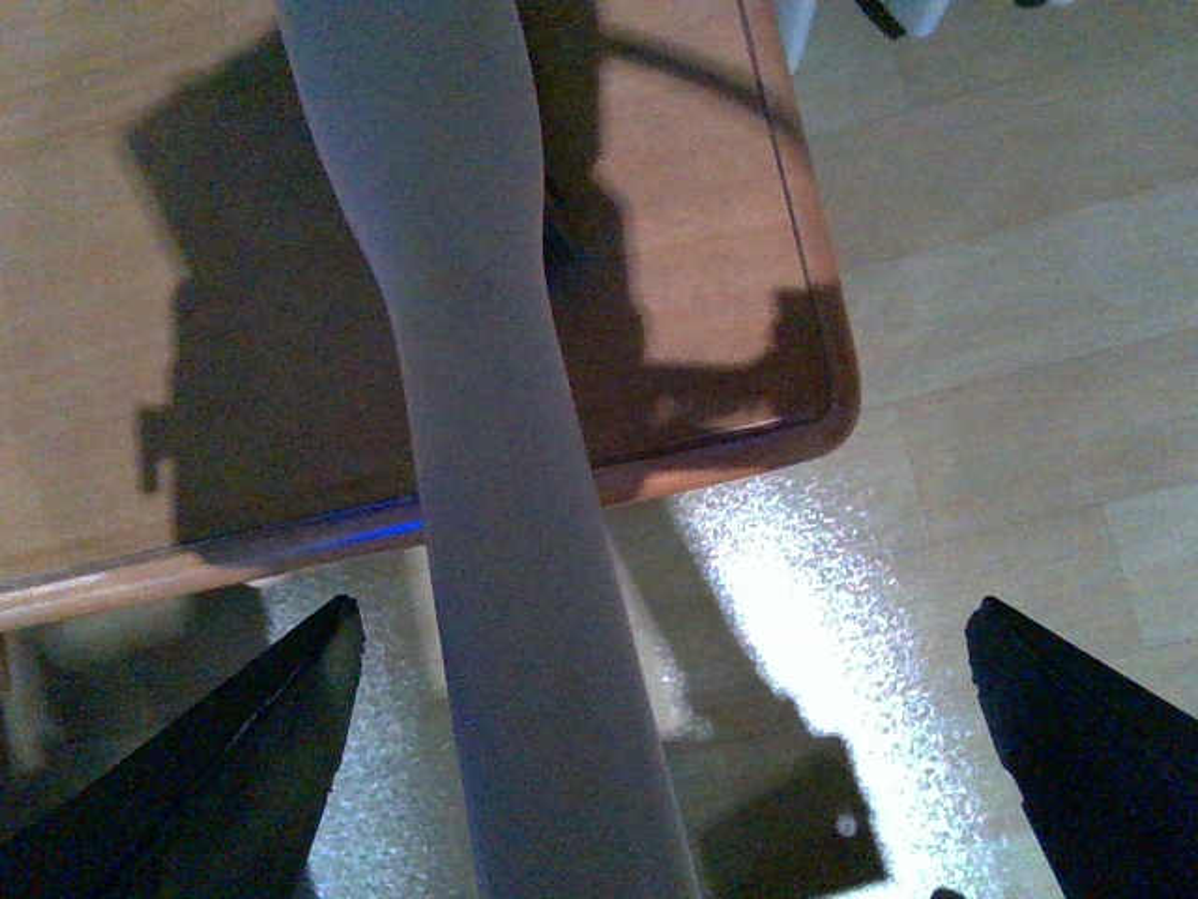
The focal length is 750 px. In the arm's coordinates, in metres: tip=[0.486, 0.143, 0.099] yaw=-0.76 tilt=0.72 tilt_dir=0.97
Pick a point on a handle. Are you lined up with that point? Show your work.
Handle: pixel (508, 487)
Spot straight below the gripper: (695, 605)
Offset right in the image: about -0.022 m
Offset up in the image: about 0.019 m
Image right, in the arm's axes = (cos(yaw), sin(yaw)) = (cos(-0.76), sin(-0.76)) = (0.725, -0.689)
Image up, in the arm's axes = (-sin(yaw), cos(yaw)) = (0.689, 0.725)
Move = offset right * image right + offset up * image up = -0.022 * (0.725, -0.689) + 0.019 * (0.689, 0.725) = (-0.003, 0.029) m
Target = tip + move = (0.486, 0.143) + (-0.003, 0.029) = (0.483, 0.172) m
Length of the move = sqrt((-0.003)^2 + 0.029^2) = 0.029 m
Lined up (within 0.02 m)? 0.029 >= 0.02, so no
